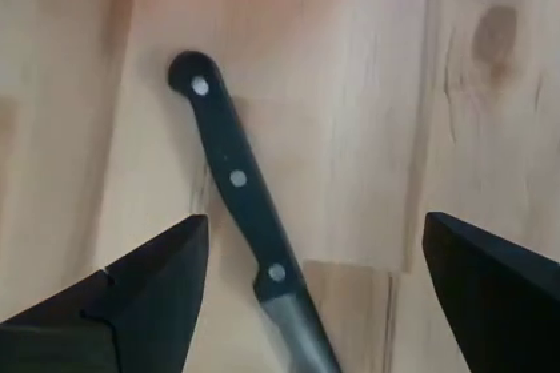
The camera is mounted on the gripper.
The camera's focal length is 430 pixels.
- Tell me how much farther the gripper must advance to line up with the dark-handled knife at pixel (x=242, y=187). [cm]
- ~6.2 cm
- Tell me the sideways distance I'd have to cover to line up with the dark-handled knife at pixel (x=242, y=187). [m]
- left 0.028 m
